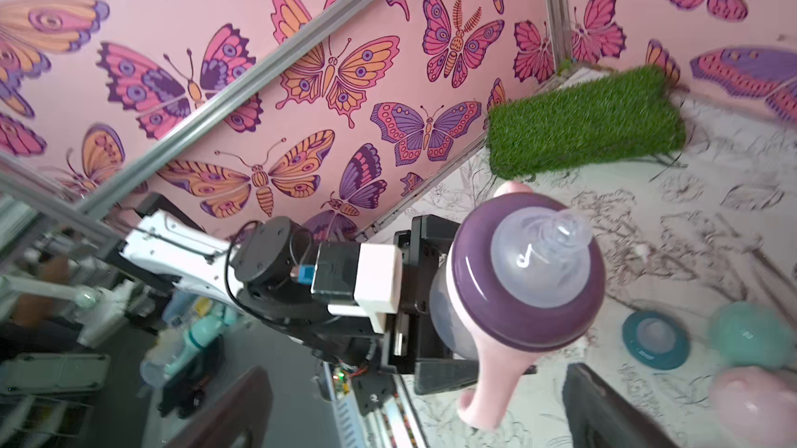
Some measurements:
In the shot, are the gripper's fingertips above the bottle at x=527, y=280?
no
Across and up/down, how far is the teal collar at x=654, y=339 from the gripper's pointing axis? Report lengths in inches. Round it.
12 in to the right; 9 in down
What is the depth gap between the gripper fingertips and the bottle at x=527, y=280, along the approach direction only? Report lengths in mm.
33 mm
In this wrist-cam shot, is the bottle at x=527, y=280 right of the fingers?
yes
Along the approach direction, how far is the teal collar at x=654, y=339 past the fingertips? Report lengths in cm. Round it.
22 cm
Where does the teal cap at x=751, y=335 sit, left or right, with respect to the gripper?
right
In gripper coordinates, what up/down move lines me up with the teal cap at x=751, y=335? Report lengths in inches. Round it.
7 in down
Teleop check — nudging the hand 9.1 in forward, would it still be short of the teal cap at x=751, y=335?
no
